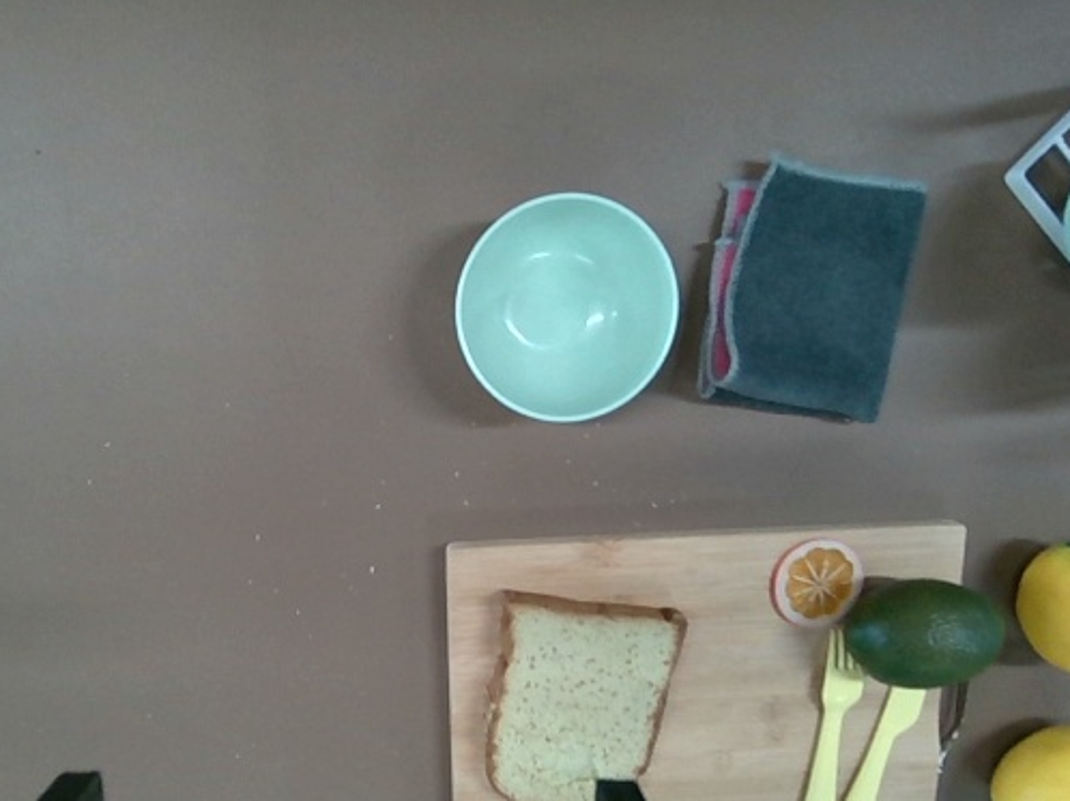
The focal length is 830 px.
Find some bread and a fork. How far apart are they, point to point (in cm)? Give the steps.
Bread: pixel (585, 701), depth ≈ 51.8 cm
Fork: pixel (823, 733), depth ≈ 54.3 cm
Offset in the image plane ≈ 16.5 cm
Depth offset = 54.3 − 51.8 = 2.5 cm
Total distance = √(offset in the image plane² + depth offset²) = √(16.5² + 2.5²) = 16.7 cm
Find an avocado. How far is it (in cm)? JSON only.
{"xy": [924, 632], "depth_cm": 46.9}
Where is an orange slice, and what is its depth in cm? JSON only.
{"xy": [815, 580], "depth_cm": 51.8}
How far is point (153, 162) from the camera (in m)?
0.470
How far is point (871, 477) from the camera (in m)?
0.522
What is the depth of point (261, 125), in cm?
46.8
